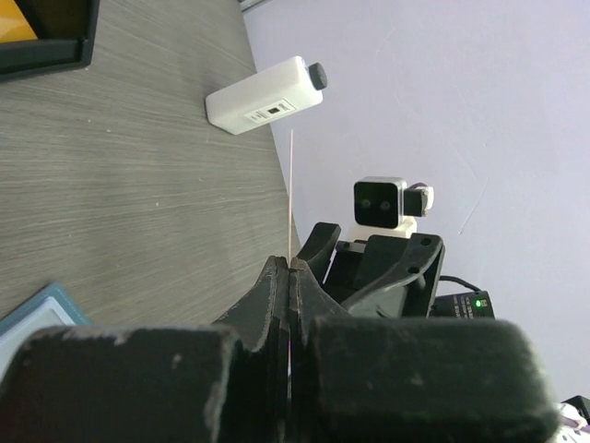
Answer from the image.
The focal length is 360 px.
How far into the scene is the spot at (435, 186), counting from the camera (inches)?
26.5 in from the camera.
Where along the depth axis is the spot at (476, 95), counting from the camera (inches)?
Looks like 25.0 in.
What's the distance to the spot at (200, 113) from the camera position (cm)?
That's 52.9 cm.
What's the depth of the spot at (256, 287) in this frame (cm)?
Roughly 11.0 cm from the viewpoint.
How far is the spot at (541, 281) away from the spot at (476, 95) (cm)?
~34.3 cm
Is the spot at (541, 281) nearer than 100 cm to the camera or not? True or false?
True
